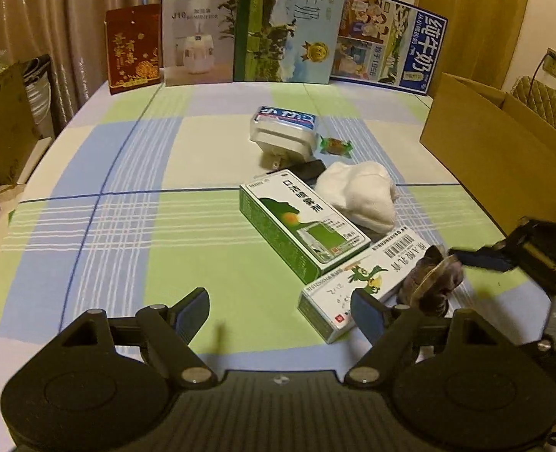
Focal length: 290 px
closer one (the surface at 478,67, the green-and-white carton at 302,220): green-and-white carton at 302,220
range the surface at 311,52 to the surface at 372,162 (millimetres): 348
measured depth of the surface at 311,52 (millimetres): 487
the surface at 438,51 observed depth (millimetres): 516
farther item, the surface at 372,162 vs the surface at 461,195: surface at 461,195
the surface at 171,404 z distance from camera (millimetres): 51
